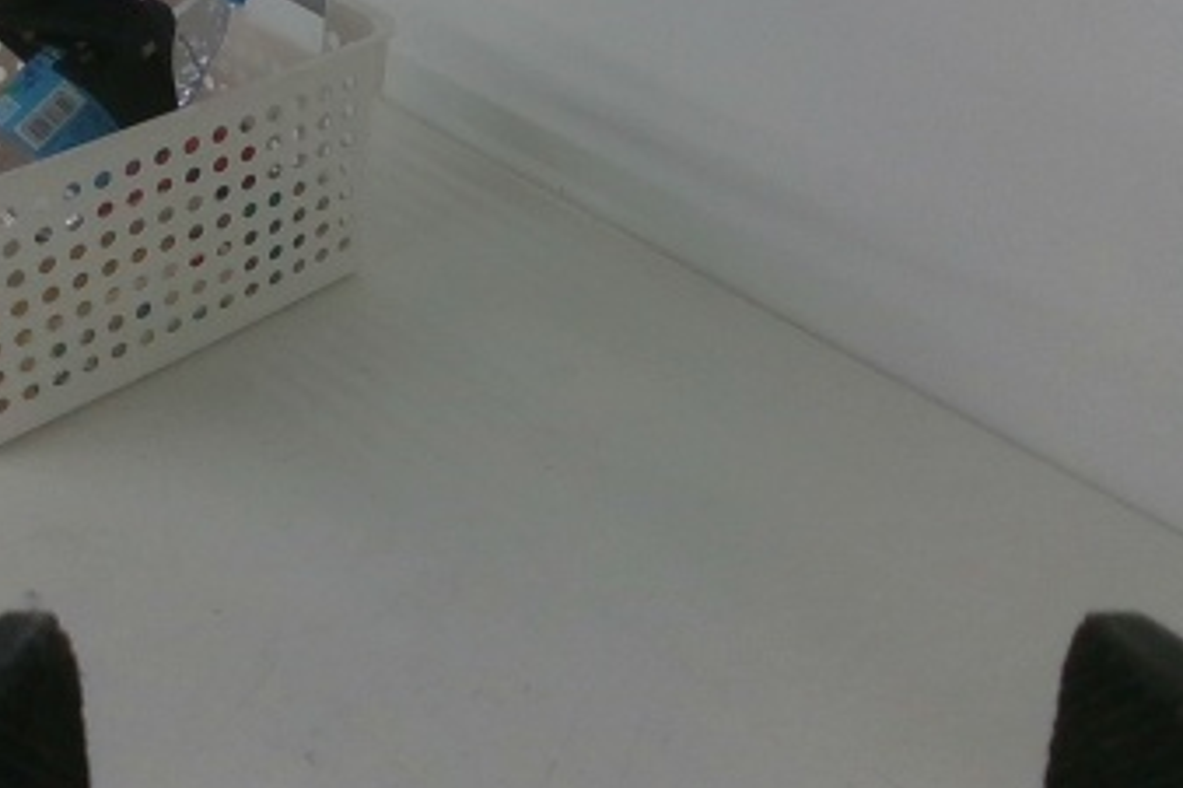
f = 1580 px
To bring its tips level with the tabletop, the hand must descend 14.8 inches.
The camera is 18.6 inches above the tabletop.
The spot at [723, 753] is 0.0 inches above the tabletop.
